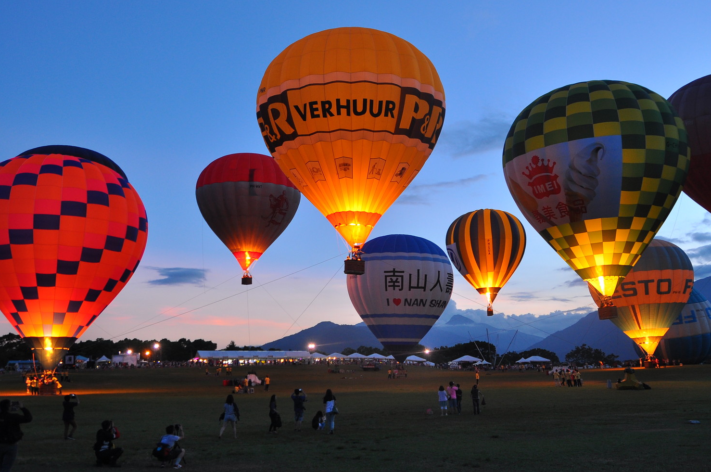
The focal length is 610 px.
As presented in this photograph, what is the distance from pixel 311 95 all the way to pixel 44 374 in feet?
65.5

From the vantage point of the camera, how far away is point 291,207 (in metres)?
43.2

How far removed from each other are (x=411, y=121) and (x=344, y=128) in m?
2.82

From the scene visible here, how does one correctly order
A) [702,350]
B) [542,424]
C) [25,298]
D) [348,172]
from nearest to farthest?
[542,424], [348,172], [25,298], [702,350]

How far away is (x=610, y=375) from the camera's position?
149 feet

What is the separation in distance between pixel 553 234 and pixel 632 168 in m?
4.49

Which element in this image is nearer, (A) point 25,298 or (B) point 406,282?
(A) point 25,298

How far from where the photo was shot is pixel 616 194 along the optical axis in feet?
84.2

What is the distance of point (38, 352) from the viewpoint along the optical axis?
29.2 m

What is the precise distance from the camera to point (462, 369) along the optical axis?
7927 cm

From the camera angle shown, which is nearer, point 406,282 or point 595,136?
point 595,136

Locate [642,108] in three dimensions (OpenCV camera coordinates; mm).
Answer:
(12420, -5540, 25928)

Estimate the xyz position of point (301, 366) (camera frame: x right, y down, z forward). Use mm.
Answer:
(-6637, 16264, 75920)

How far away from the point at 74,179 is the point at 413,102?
55.4 feet

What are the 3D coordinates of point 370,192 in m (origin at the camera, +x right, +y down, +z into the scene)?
(0.63, -1.78, 24.66)

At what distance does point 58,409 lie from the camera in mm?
22899

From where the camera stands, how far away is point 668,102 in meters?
30.8

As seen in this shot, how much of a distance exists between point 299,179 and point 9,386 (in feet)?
89.0

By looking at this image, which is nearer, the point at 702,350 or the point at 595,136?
the point at 595,136

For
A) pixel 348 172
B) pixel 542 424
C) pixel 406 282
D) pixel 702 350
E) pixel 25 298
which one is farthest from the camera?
pixel 702 350

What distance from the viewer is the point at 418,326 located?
1700 inches

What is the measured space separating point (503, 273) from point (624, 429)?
29.9m

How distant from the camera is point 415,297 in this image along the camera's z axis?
43.1 meters
